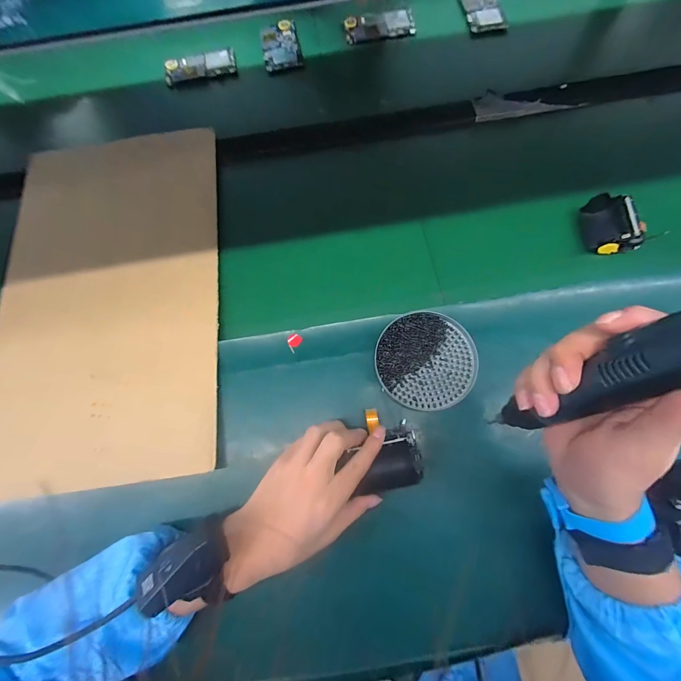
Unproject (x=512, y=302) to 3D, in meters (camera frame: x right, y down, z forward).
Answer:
(0.190, -0.042, 0.352)

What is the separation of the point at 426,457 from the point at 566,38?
3.011 feet

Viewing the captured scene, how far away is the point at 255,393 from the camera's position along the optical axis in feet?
1.269

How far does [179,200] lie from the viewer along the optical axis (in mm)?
504

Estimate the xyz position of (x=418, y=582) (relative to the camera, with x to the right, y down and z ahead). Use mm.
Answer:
(81, 251, 331)

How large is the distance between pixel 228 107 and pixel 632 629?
0.872 m

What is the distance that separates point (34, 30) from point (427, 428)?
1012 millimetres

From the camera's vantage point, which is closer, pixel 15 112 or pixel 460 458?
pixel 460 458

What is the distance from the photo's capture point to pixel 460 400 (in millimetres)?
359

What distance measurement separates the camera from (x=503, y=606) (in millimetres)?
305

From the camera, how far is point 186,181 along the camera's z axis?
0.501 m

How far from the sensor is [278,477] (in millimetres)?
307

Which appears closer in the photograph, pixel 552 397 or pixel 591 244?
pixel 552 397

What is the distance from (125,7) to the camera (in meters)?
0.708

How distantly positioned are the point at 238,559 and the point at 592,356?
32.2 cm

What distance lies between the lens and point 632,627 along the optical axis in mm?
231

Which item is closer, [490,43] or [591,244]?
[591,244]

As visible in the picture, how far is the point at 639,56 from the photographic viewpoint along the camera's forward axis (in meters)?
0.779

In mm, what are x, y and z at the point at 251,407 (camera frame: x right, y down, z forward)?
(-107, 81, 385)

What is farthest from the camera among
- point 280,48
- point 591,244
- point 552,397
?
point 280,48

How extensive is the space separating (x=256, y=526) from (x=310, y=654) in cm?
15.2

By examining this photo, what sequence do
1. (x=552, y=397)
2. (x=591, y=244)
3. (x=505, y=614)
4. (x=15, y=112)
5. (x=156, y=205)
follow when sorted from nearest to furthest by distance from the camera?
(x=552, y=397)
(x=505, y=614)
(x=591, y=244)
(x=156, y=205)
(x=15, y=112)

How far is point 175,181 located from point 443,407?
50.7 cm
